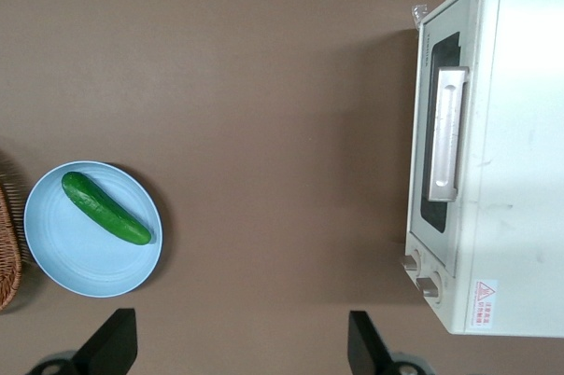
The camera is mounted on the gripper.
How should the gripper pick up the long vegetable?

Close the fingers gently across its narrow middle and lift it straight up.

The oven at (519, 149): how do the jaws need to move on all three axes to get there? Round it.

right by 9 inches / up by 3 inches / forward by 7 inches

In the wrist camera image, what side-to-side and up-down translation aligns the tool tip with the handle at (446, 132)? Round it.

right by 7 inches / up by 3 inches

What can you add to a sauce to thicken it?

Cornstarch mixed with cold water

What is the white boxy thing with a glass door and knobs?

It looks like a small toaster oven or similar countertop oven.

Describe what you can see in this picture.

A green cucumber rests on a light blue plate on a brown surface, with part of a wicker item at the left edge, a white oven on the right and two dark gripper fingers at the bottom.

